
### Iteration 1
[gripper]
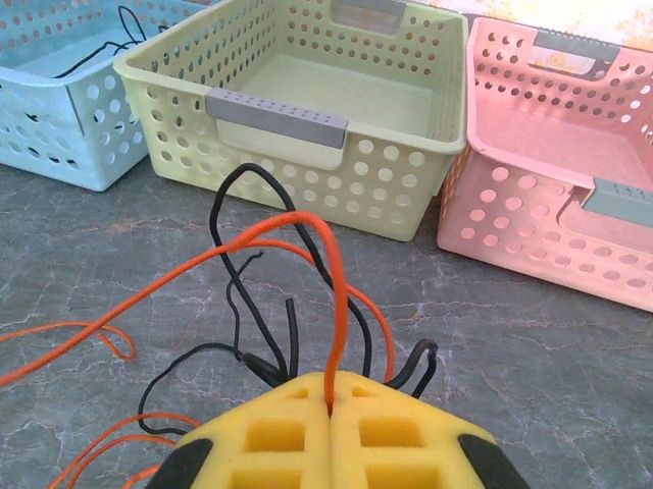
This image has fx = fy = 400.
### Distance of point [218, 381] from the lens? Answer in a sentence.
I'd estimate 19.1 cm.

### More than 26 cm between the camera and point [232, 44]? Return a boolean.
true

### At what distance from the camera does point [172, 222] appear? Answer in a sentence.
I'd say 26.3 cm.

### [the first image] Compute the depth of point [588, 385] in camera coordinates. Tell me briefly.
About 21.3 cm from the camera.


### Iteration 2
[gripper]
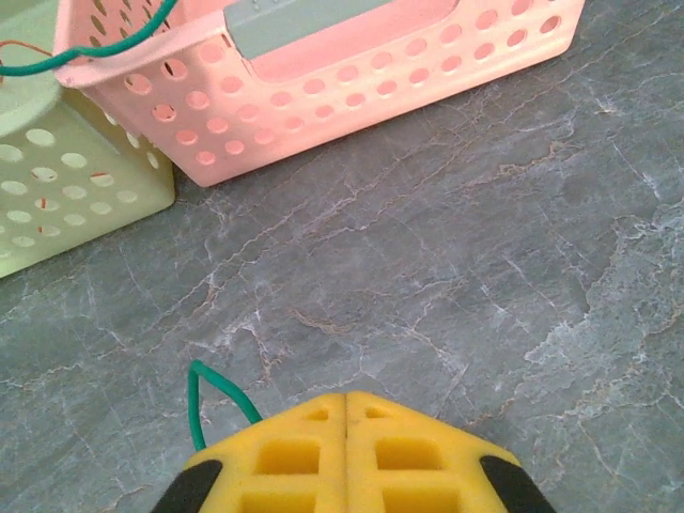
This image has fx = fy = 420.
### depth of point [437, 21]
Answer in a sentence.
The camera is 15.6 cm from point [437, 21].


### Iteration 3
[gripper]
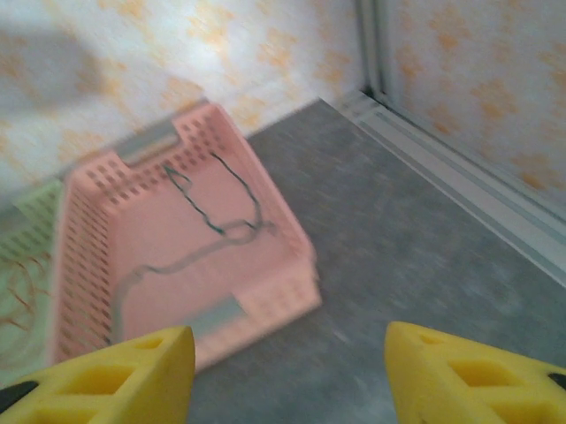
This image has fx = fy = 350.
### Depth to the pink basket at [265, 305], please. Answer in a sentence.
I'd estimate 26.6 cm.

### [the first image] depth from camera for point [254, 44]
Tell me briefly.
Close to 40.5 cm.

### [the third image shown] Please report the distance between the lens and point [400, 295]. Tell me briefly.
29.7 cm, roughly.

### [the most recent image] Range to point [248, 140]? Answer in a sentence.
The depth is 51.6 cm.

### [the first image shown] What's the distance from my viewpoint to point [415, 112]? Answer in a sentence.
Point [415, 112] sits about 40.9 cm away.

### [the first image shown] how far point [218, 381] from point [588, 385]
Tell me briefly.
About 19.4 cm.

